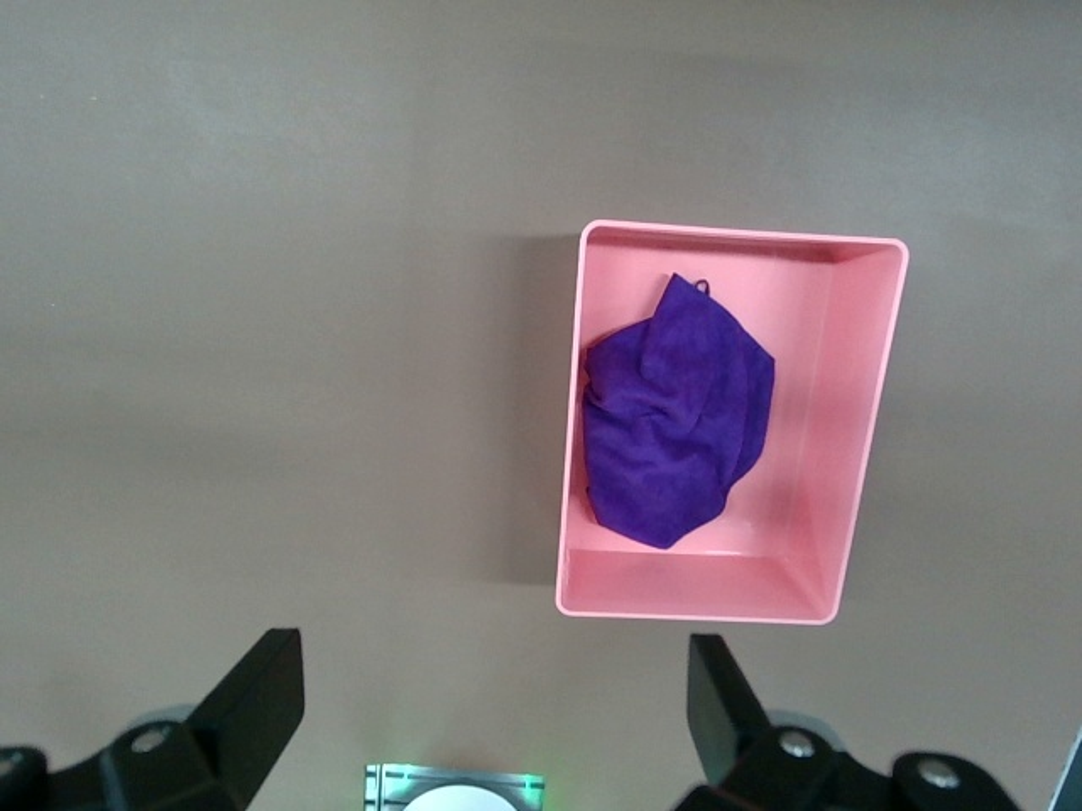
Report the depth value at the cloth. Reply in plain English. 59.3 cm or so.
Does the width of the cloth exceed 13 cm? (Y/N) Y
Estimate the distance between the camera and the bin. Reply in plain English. Roughly 59.2 cm from the viewpoint.
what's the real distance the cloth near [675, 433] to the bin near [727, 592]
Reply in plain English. Best guess: 15.2 cm.
